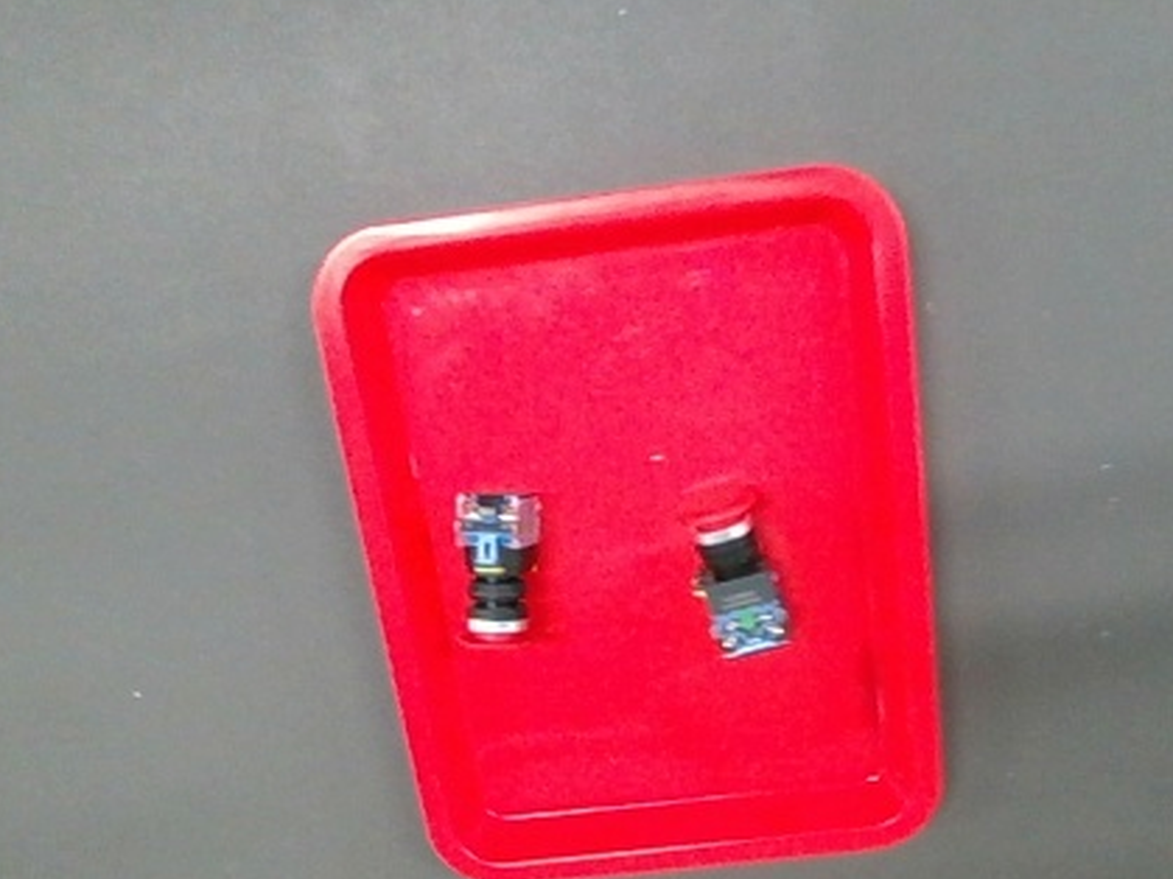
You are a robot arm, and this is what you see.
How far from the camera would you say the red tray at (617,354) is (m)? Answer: It's roughly 0.515 metres from the lens.
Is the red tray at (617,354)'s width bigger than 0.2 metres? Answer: yes
